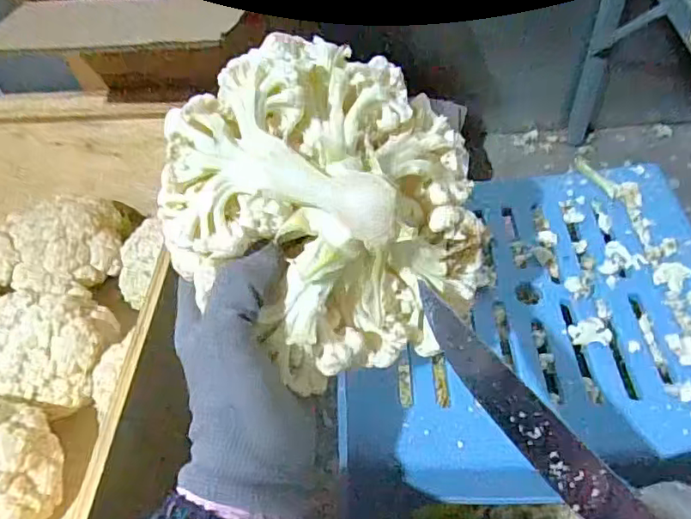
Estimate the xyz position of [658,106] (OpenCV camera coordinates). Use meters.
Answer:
(0.673, -0.327, 1.211)

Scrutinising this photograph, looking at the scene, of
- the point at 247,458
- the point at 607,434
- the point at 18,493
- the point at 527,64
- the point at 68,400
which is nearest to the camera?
the point at 247,458

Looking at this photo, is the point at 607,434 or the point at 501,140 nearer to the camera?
the point at 607,434

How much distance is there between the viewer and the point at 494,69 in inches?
45.77

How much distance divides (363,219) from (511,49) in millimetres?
1000

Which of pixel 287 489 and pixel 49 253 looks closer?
pixel 287 489

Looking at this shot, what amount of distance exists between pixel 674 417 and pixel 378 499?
18.39 inches

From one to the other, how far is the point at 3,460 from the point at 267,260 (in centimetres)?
55.5

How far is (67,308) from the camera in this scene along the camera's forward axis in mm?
775

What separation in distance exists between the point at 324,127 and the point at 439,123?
0.082 m

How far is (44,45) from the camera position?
2.551 feet

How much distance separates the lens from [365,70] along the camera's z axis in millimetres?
312

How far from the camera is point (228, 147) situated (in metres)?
0.279

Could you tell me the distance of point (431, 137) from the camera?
1.091 ft

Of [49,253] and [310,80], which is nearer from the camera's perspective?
[310,80]

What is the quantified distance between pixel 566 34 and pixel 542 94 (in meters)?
0.120

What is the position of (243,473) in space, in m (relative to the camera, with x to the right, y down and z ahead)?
(-0.047, 0.098, 0.257)

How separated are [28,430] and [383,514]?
0.454 metres

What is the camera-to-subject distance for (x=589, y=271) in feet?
1.476

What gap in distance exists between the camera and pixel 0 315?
0.776 meters

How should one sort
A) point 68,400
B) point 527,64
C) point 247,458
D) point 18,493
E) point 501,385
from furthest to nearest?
point 527,64
point 68,400
point 18,493
point 501,385
point 247,458

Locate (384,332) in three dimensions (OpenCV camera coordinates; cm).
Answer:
(2.2, 4.2, 32.6)

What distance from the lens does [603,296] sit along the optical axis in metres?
0.435
